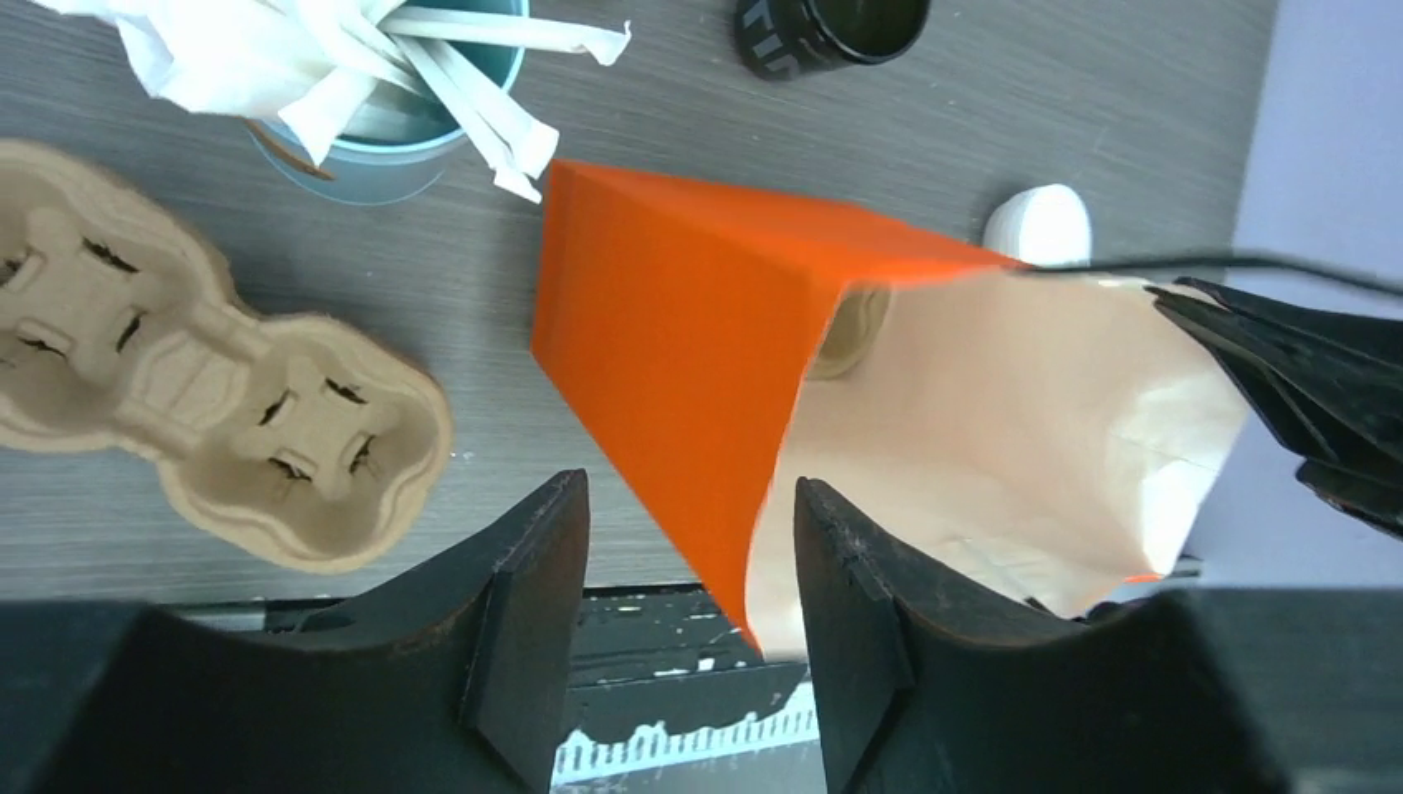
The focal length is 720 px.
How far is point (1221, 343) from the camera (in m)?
0.260
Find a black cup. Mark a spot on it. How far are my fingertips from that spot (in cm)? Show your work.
Where the fingertips would meet: at (689, 487), depth: about 14.9 cm
Black cup: at (801, 37), depth: about 39.8 cm
Ahead = object depth - fingertip depth = 39.8 - 14.9 = 24.9 cm
Right of the fingertips: about 5.9 cm
Down from the fingertips: about -22.2 cm
Distance = sqrt(ahead^2 + right^2 + down^2) = sqrt(24.9^2 + 5.9^2 + (-22.2)^2) = 33.9 cm
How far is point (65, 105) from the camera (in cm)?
31.6
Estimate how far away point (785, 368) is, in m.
0.182
